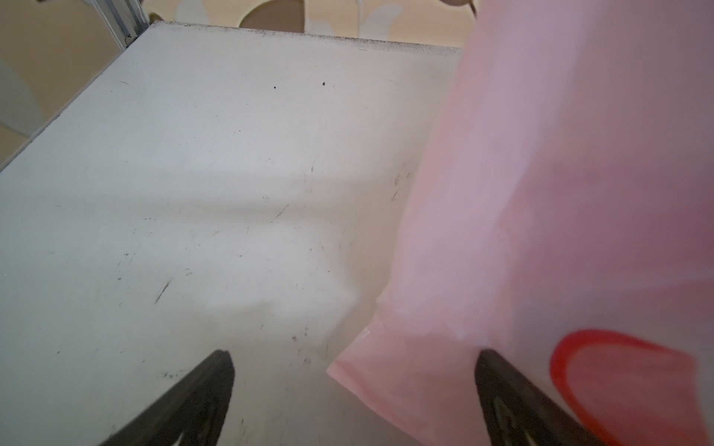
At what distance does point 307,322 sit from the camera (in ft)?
0.455

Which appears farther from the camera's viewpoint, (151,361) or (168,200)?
(168,200)

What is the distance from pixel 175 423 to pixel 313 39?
0.395 metres

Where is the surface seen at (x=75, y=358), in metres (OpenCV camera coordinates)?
(-0.139, 0.063, 0.122)

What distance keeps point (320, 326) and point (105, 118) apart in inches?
10.27

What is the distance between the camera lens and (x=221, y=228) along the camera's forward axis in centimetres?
16.6

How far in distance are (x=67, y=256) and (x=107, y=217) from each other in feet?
0.094

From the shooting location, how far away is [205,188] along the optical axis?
183 millimetres

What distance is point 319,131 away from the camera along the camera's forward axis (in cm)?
23.1

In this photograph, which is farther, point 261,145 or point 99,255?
point 261,145

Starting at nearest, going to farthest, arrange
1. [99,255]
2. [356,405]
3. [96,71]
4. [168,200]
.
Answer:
[356,405] → [99,255] → [168,200] → [96,71]

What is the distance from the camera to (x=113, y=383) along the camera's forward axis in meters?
0.118

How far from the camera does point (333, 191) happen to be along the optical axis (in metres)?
0.191

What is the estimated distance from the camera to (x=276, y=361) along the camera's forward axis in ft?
0.419

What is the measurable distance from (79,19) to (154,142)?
23.4cm

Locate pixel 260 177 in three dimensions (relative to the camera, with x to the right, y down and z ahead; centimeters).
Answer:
(-7.4, -3.3, 19.3)

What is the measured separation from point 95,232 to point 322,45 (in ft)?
1.020

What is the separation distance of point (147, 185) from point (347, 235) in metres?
0.152

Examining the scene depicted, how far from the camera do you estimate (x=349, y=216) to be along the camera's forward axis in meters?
0.179

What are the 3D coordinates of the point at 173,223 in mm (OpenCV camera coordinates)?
(-123, 1, 166)

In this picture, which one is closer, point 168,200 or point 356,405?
point 356,405

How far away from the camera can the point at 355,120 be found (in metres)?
0.243

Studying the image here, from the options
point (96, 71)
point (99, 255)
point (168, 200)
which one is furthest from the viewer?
point (96, 71)
